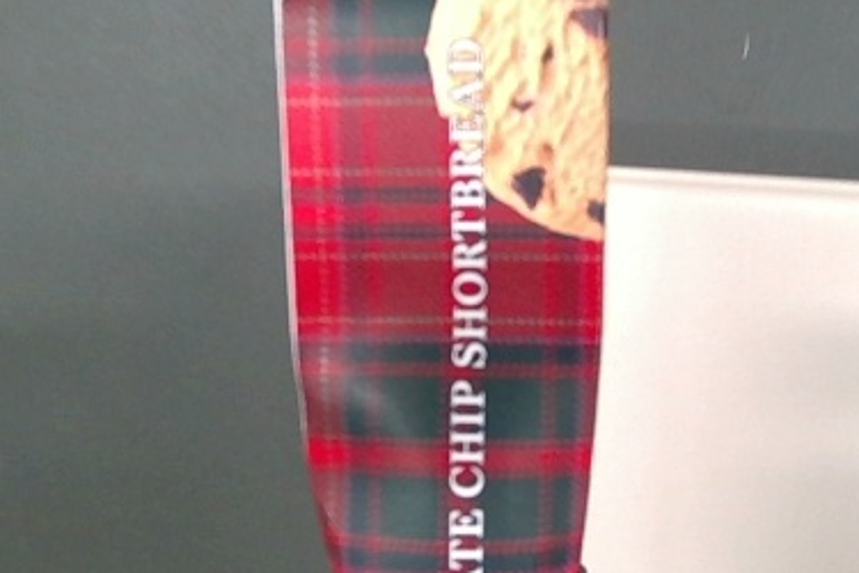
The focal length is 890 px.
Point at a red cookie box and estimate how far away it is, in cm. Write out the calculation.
Location: (450, 351)
Endpoints: (305, 414), (594, 414)
Span in pixels = 594 - 305 = 289 px
Physical span ≈ 3.4 cm
Depth = focal length × physical span / span in pixels = 890 × 3.4 / 289 = 10.5 cm
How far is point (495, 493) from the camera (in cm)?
10.2
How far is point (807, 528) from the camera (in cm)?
38.6
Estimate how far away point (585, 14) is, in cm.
9.4
